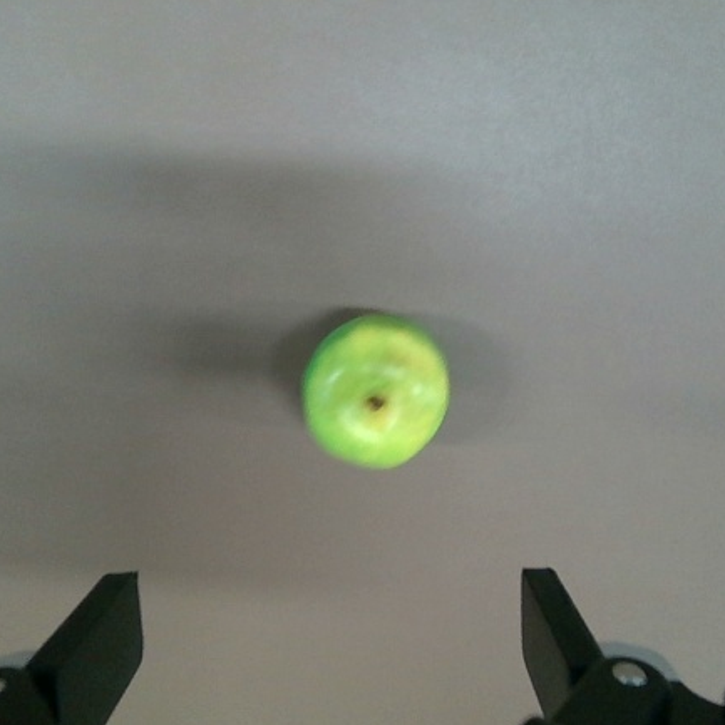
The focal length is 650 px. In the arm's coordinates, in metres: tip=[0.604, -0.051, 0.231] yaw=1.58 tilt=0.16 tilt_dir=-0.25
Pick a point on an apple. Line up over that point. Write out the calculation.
Apple: pixel (375, 377)
Where the gripper would land: (363, 371)
Offset right in the image ~ 0.006 m
Offset up in the image ~ -0.003 m
Image right, in the arm's axes = (cos(yaw), sin(yaw)) = (cos(1.58), sin(1.58)) = (-0.009, 1.000)
Image up, in the arm's axes = (-sin(yaw), cos(yaw)) = (-1.000, -0.009)
Move = offset right * image right + offset up * image up = 0.006 * (-0.009, 1.000) + (-0.003) * (-1.000, -0.009) = (0.003, 0.006) m
Goal = tip + move = (0.604, -0.051) + (0.003, 0.006) = (0.607, -0.045) m
Distance to move = sqrt(0.003**2 + 0.006**2) = 0.007 m
Lined up to begin with (within 0.02 m)? 0.007 < 0.02, so yes
